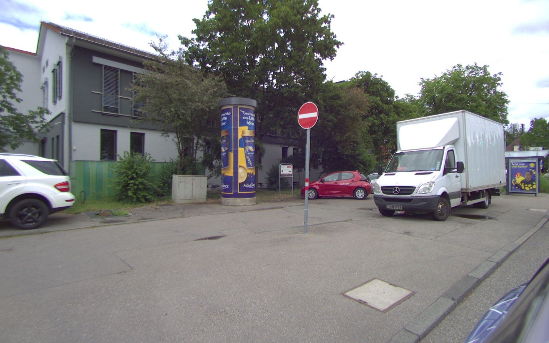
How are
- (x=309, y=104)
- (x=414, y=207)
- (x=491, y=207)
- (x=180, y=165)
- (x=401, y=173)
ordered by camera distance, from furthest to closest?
(x=180, y=165)
(x=491, y=207)
(x=401, y=173)
(x=414, y=207)
(x=309, y=104)

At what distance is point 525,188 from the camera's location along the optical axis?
17.3m

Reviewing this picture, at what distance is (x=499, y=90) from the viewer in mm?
42081

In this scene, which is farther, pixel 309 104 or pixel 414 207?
pixel 414 207

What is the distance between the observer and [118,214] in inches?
358

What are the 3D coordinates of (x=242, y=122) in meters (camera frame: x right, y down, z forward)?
(-1.15, -1.73, 11.27)

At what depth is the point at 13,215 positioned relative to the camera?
6701 mm

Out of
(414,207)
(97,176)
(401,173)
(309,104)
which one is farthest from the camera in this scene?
(97,176)

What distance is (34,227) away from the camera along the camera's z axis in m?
6.98

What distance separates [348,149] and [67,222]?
15.6m

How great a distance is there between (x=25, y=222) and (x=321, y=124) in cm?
1527

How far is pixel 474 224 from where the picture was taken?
7.62 m

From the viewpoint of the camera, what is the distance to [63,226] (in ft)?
24.0

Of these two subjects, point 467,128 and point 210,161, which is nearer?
point 467,128

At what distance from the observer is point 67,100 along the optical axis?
13955mm

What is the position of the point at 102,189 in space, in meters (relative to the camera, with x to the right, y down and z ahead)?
(-7.44, 0.88, 12.57)

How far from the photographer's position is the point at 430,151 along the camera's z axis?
10032mm

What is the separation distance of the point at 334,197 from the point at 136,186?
973cm

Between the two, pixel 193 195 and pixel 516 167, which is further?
pixel 516 167

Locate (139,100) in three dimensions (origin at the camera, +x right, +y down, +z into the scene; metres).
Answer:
(-5.66, -2.81, 12.19)

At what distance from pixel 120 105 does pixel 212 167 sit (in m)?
5.91

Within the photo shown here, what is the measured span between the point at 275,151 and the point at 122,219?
1684cm

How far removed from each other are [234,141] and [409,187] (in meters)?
6.43
